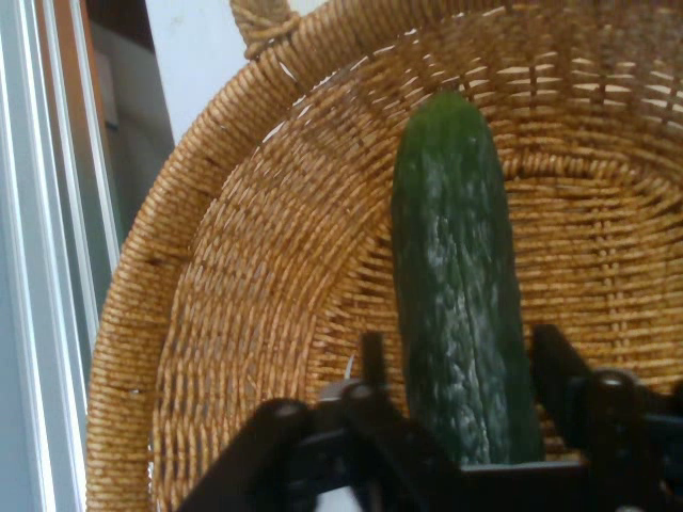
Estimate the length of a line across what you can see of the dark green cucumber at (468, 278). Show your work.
Actual size ~ 3.5 cm
Edges: (396, 290), (514, 272)
Size in pixels = sqrt((514 - 396)**2 + (290 - 272)**2) = 119 px
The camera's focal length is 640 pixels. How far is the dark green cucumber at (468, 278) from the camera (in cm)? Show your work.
Distance = focal length * actual size / size in pixels = 640 * 3.5 / 119 = 18.8 cm
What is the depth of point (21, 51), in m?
0.493
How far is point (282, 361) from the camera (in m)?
0.244
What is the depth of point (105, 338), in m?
0.213
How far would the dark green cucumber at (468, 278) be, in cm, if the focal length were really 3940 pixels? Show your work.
Distance = focal length * actual size / size in pixels = 3940 * 3.5 / 119 = 115.9 cm
